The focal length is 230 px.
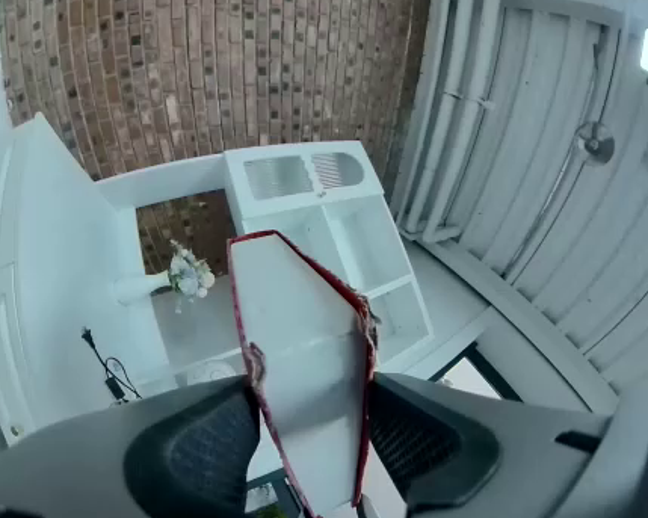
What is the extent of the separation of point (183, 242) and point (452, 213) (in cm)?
211.2

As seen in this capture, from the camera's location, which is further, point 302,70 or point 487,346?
point 487,346

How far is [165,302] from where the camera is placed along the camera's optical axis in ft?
4.184

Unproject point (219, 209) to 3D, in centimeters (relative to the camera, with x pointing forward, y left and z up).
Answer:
(121.5, 59.3, 28.8)

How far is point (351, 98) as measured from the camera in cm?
122.3

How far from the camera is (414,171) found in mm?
1629

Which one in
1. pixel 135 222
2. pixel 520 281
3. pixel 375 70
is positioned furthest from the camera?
pixel 520 281

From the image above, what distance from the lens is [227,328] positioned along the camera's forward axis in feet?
4.142

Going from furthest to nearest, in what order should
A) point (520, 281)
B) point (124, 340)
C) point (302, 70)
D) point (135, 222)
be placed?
point (520, 281) > point (302, 70) > point (135, 222) > point (124, 340)

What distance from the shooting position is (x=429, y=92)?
4.194 ft

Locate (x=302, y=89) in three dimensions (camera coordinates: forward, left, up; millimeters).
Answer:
(1058, 105, 906)

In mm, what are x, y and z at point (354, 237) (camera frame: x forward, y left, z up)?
(1264, -169, 119)

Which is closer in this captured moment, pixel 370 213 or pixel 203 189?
pixel 203 189

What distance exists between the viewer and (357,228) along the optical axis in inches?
49.56

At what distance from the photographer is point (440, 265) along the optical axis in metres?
1.915

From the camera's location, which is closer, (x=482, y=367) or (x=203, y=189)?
(x=203, y=189)

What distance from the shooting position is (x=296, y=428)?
8.1 cm

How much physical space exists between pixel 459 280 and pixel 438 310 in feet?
1.519

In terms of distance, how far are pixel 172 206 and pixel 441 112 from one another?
170.3 cm

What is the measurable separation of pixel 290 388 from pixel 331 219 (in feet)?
3.851

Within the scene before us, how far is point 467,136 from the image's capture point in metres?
1.202

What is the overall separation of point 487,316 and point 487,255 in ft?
1.757

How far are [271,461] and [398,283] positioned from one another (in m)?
0.959
